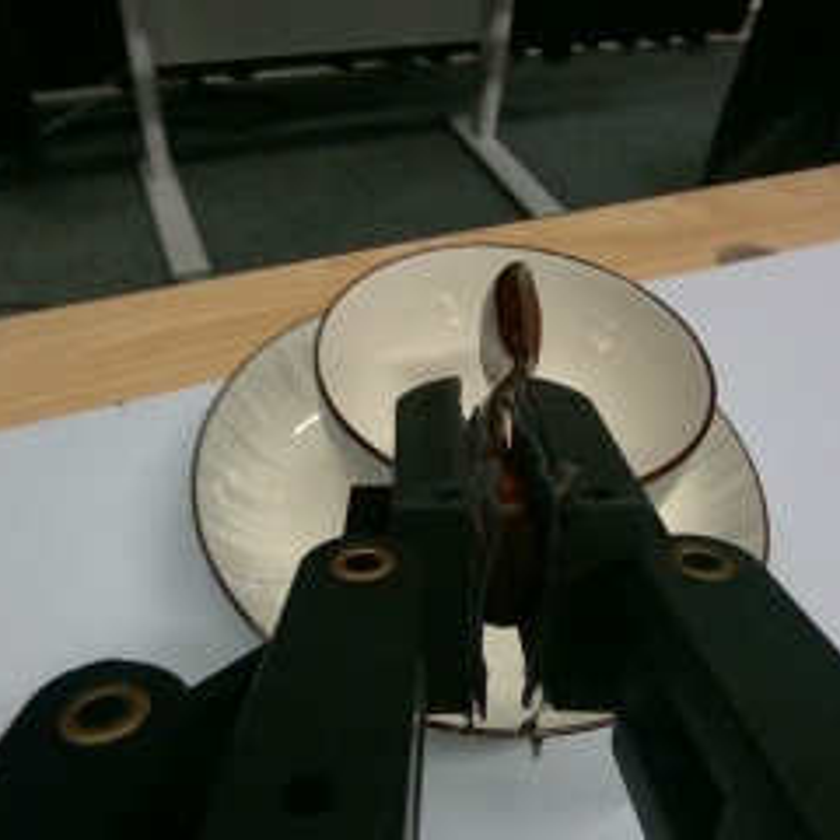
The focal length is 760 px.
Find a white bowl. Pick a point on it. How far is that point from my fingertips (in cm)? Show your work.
Where the fingertips would meet: pixel (484, 434), depth ≈ 11.2 cm
White bowl: pixel (397, 337), depth ≈ 24.7 cm
Forward = object depth − fingertip depth = 24.7 − 11.2 = 13.5 cm
Right of the fingertips ≈ -1.6 cm
Down from the fingertips ≈ -2.9 cm
Distance = √(forward² + right² + down²) = √(13.5² + (-1.6)² + (-2.9)²) = 13.9 cm
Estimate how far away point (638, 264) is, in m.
0.426
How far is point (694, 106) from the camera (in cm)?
207.3
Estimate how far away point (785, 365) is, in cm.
33.8
